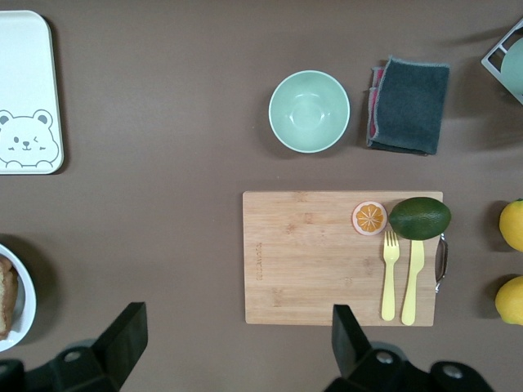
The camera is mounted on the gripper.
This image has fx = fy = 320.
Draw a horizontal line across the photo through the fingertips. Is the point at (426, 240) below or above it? Above
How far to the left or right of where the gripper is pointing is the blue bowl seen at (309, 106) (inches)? Right by 3.5 inches
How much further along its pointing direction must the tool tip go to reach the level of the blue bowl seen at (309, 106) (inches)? 14.4 inches
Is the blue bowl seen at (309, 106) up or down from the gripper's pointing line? Up
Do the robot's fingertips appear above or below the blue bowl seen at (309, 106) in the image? Below
